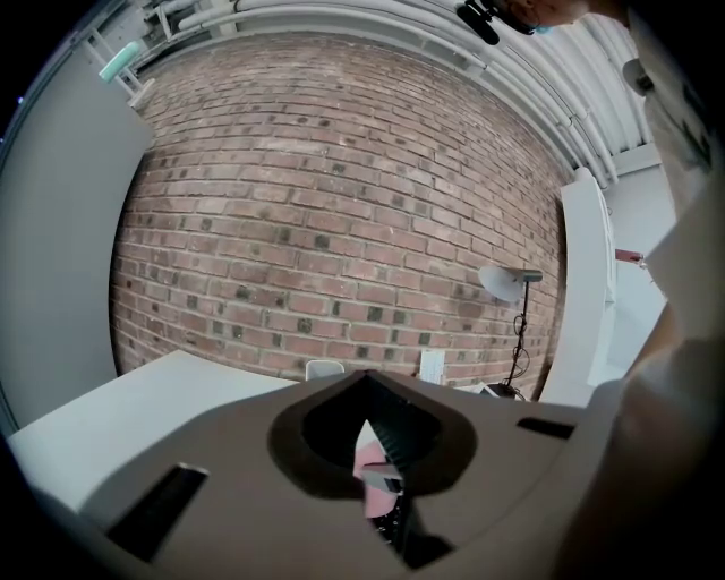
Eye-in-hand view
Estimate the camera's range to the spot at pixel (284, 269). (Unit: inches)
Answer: Maybe 17.4 inches.
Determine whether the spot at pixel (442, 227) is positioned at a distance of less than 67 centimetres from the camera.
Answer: yep
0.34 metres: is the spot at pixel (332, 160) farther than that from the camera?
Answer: yep
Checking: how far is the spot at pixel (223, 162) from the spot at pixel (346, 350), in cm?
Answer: Best guess: 72.0 centimetres.
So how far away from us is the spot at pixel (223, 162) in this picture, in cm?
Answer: That's 38.3 centimetres.
